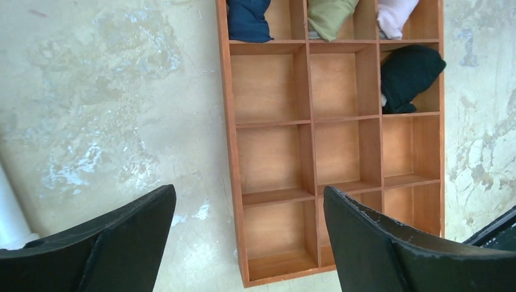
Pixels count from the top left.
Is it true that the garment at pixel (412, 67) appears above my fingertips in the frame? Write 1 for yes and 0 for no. 1.
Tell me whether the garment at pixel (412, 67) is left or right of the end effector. From what I can see, right.
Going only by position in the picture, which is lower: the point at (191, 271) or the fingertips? The point at (191, 271) is lower in the picture.
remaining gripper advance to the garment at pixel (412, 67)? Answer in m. Roughly 0.189 m.
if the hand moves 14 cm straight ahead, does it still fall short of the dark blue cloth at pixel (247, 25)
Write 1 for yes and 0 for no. 1
